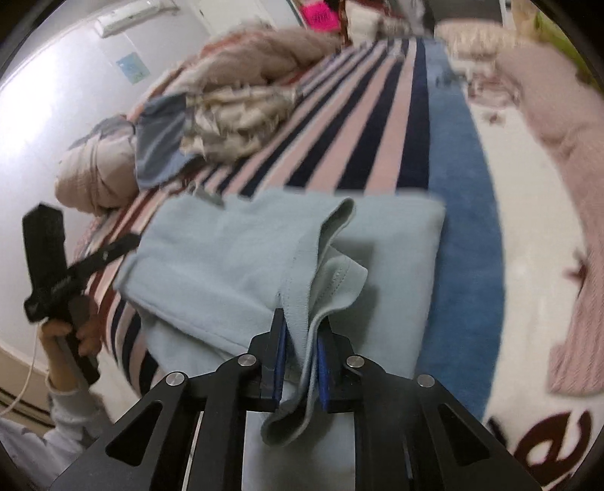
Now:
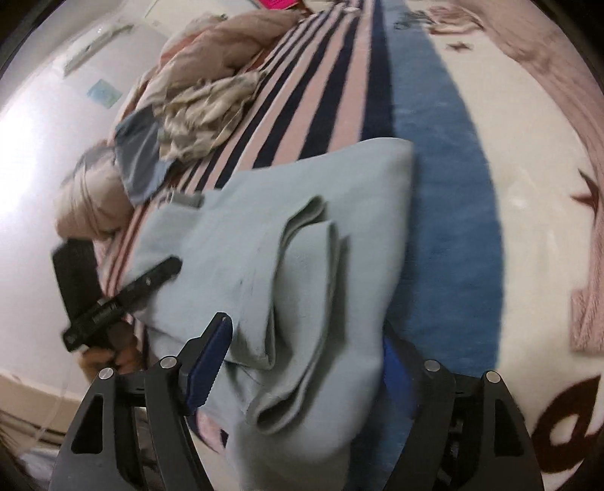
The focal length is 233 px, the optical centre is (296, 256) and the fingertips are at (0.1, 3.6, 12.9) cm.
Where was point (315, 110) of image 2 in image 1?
[353, 147]
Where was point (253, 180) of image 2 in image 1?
[286, 198]
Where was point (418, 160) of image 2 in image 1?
[446, 223]
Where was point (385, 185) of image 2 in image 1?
[417, 239]
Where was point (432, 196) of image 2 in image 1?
[453, 255]
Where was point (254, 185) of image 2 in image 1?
[287, 203]
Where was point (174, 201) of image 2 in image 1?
[198, 195]
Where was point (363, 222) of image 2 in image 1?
[394, 267]
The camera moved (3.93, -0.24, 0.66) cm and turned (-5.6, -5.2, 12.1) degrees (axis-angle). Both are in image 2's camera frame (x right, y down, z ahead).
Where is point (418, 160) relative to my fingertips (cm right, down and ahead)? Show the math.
Same point in image 1: (446, 223)
Lens distortion: too large to triangulate
Depth by eye ≈ 13.4 cm
Right of the camera ≈ 8.4 cm
Down from the camera ≈ -6.6 cm
Offset = (right, down, depth) - fingertips = (8.4, -6.6, 13.4) - (0.1, 3.6, 12.9) = (8.3, -10.2, 0.5) cm
Is that point where the fingertips would close? no
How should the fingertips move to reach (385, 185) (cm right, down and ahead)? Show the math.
Same point in image 1: (417, 239)
Lens distortion: too large to triangulate
Depth by eye ≈ 11.8 cm
Right of the camera ≈ 5.0 cm
Down from the camera ≈ -4.0 cm
Offset = (right, down, depth) - fingertips = (5.0, -4.0, 11.8) - (0.1, 3.6, 12.9) = (4.9, -7.6, -1.1) cm
Is that point where the fingertips would close? no
